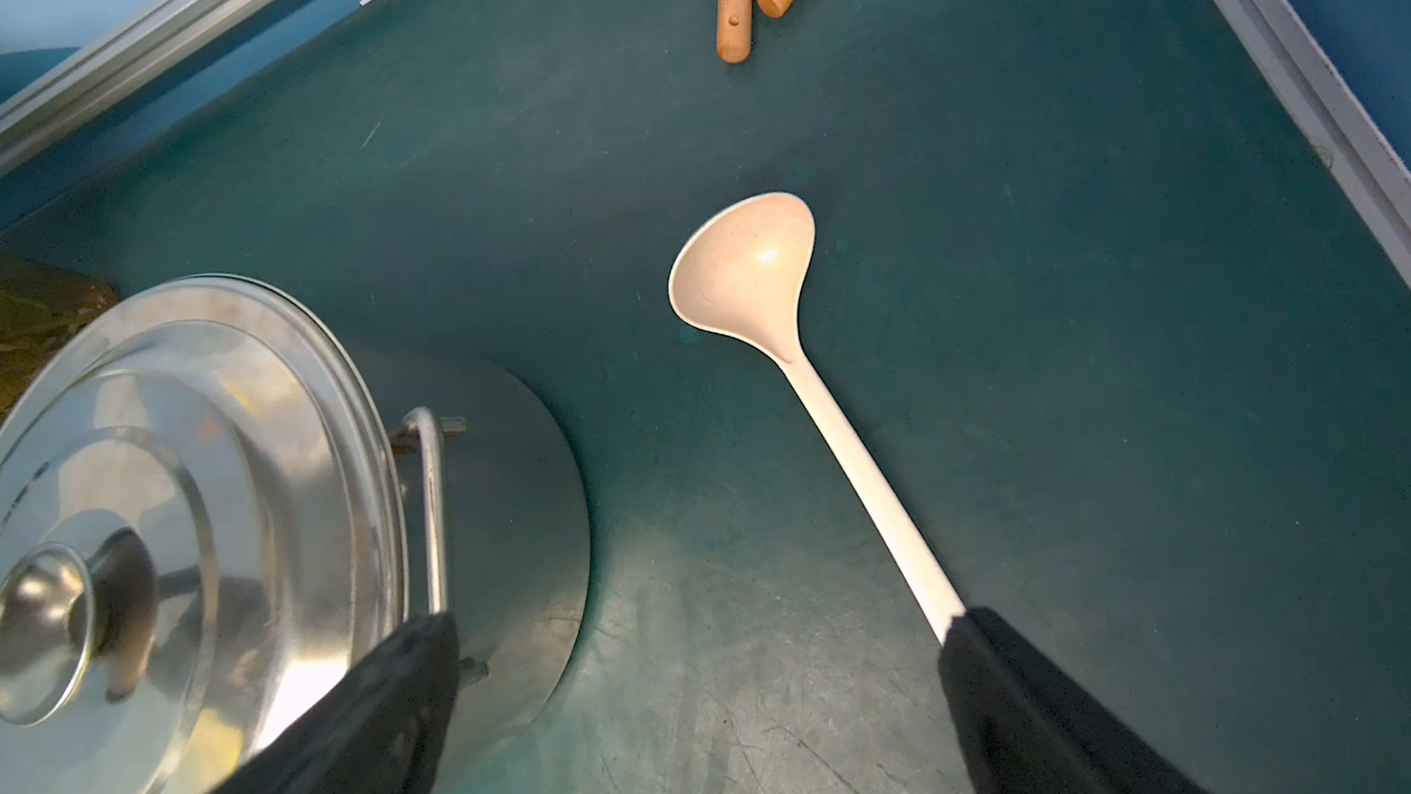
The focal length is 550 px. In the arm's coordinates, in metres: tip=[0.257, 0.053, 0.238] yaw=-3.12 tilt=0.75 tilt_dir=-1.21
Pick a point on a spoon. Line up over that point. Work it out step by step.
Spoon: at (734, 283)
Spot straight below the gripper: (820, 542)
Error right in the image ≈ -0.040 m
Error up in the image ≈ 0.138 m
Image right, in the arm's axes = (cos(yaw), sin(yaw)) = (cos(-3.12), sin(-3.12)) = (-1.000, -0.022)
Image up, in the arm's axes = (-sin(yaw), cos(yaw)) = (0.022, -1.000)
Move = error right * image right + error up * image up = -0.040 * (-1.000, -0.022) + 0.138 * (0.022, -1.000) = (0.043, -0.137) m
Goal = tip + move = (0.257, 0.053) + (0.043, -0.137) = (0.300, -0.084) m
Length of the move = sqrt(0.043^2 + (-0.137)^2) = 0.144 m
Lined up before the move (within 0.02 m)? 0.144 >= 0.02, so no
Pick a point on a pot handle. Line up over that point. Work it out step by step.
Pot handle: at (420, 422)
Spot straight below the gripper: (820, 542)
Error right in the image ≈ -0.148 m
Error up in the image ≈ 0.051 m
Image right, in the arm's axes = (cos(yaw), sin(yaw)) = (cos(-3.12), sin(-3.12)) = (-1.000, -0.022)
Image up, in the arm's axes = (-sin(yaw), cos(yaw)) = (0.022, -1.000)
Move = error right * image right + error up * image up = -0.148 * (-1.000, -0.022) + 0.051 * (0.022, -1.000) = (0.149, -0.048) m
Goal = tip + move = (0.257, 0.053) + (0.149, -0.048) = (0.406, 0.005) m
Length of the move = sqrt(0.149^2 + (-0.048)^2) = 0.157 m
Lined up before the move (within 0.02 m)? 0.157 >= 0.02, so no
